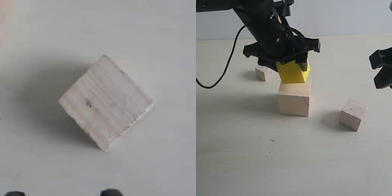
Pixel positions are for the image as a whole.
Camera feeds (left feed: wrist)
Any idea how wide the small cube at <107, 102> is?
5.1 centimetres, roughly.
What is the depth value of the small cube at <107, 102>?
26.2 centimetres.
